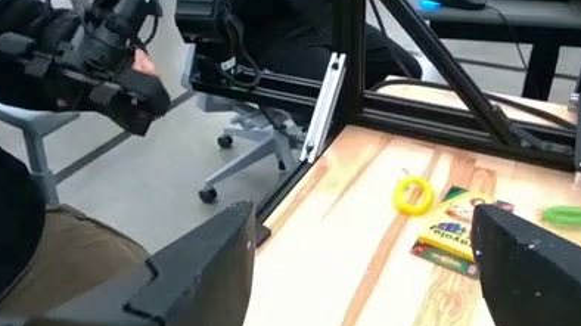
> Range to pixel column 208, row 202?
185.0 cm
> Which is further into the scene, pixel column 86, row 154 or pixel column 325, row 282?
Pixel column 86, row 154
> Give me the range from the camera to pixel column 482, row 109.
57.7 cm
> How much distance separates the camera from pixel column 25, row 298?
71.1 cm
